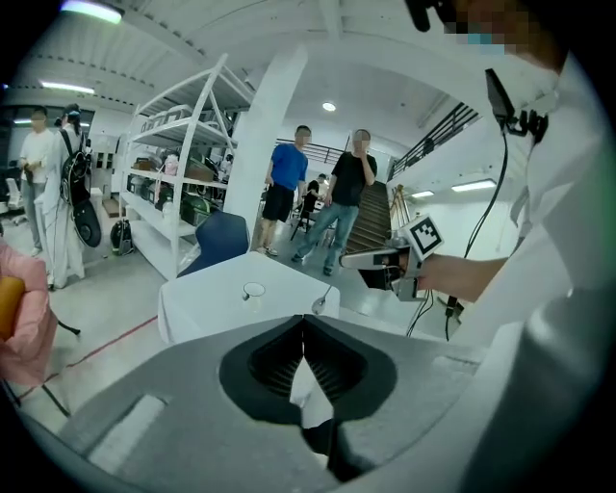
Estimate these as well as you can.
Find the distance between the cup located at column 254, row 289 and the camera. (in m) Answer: Somewhere near 0.492 meters.
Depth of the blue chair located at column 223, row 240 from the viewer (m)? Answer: 1.051 meters or so.
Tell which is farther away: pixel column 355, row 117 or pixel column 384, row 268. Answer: It's pixel column 355, row 117.
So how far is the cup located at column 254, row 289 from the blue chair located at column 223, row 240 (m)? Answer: It comes to 0.750 meters.
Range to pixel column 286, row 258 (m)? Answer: It's 2.131 meters away.
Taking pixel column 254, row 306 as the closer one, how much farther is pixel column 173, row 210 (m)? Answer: Close to 0.320 meters.
